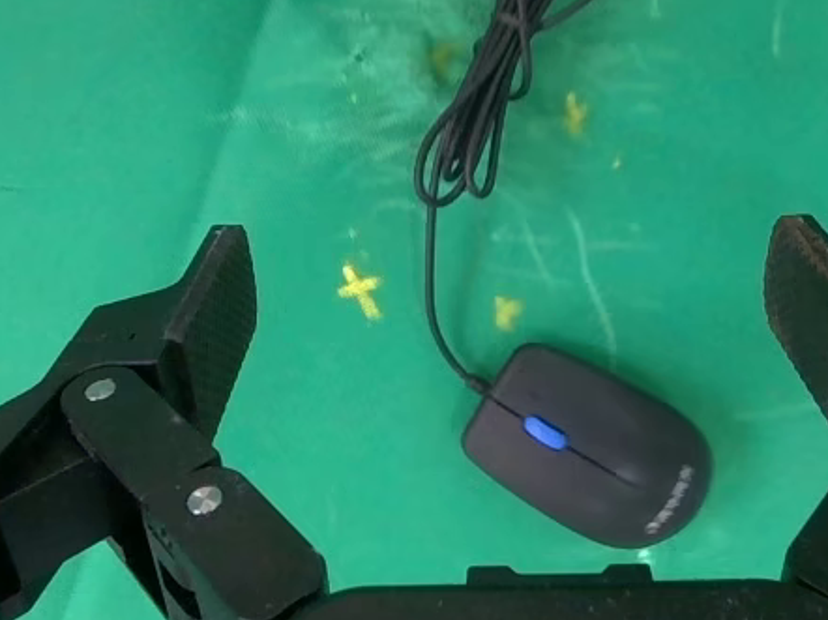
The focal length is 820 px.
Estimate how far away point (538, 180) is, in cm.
28.9
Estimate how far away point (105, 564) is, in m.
0.269
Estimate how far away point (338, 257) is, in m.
0.272
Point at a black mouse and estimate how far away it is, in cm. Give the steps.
Pixel: (587, 442)
Edges: (552, 520), (626, 383)
Size in the image = sqrt((626 - 552)^2 + (520 - 383)^2) = 156 px
Actual size ≈ 5.7 cm
Distance from the camera = focal length * actual size / size in the image = 820 * 5.7 / 156 = 30.0 cm
